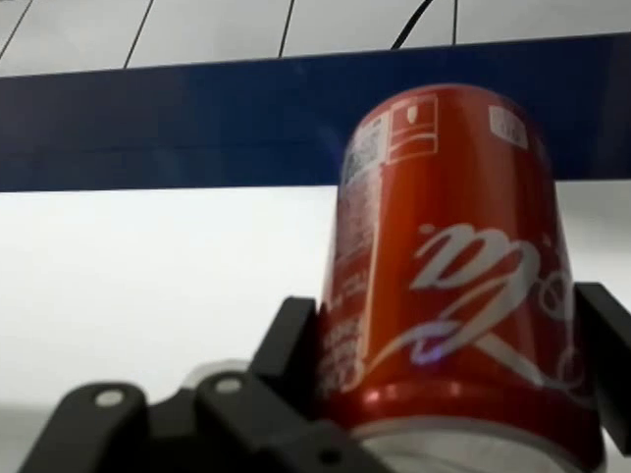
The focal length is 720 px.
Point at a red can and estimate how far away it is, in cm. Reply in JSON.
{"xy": [449, 369], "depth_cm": 12.8}
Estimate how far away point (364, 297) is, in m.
0.15
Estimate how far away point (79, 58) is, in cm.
93.9
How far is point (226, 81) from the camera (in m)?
0.31
